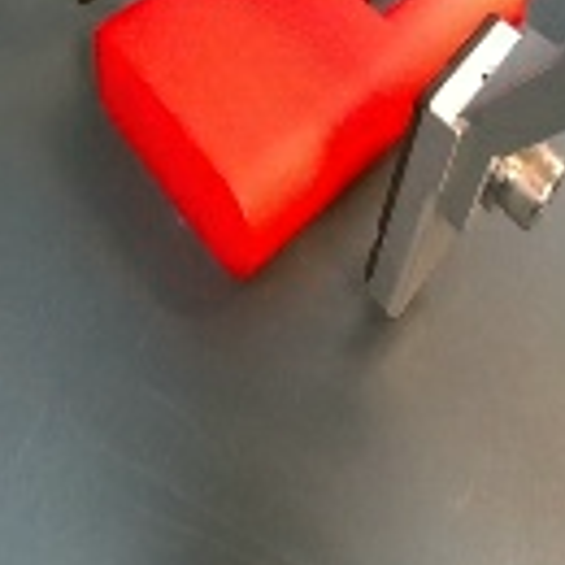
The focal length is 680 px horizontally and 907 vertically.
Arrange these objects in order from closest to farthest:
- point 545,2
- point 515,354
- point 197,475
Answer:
point 545,2
point 197,475
point 515,354

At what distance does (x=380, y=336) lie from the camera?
138mm

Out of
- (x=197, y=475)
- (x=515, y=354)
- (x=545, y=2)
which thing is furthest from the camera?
(x=515, y=354)

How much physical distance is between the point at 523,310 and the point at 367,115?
0.044m

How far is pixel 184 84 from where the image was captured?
0.438 ft

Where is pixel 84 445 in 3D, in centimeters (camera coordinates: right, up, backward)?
(-3.5, -2.2, -12.0)

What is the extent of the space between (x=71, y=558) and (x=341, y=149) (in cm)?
7.6

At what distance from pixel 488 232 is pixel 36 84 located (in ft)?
0.348

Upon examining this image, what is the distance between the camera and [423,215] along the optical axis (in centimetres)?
12.2

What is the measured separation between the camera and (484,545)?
0.124 m

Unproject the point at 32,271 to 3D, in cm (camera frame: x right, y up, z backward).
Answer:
(-5.1, 0.2, -13.3)

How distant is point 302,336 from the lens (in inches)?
5.35

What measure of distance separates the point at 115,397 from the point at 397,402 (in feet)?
0.174

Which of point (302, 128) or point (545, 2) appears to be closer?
point (545, 2)

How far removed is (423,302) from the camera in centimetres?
14.4

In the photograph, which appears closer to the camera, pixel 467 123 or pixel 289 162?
pixel 467 123

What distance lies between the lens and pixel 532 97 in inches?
3.98

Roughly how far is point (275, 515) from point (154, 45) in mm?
73

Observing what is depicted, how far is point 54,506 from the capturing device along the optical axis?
0.375 ft

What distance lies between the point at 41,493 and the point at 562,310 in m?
0.106

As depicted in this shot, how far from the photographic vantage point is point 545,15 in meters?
0.099

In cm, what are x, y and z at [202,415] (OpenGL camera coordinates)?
(-1.5, -1.8, -12.6)
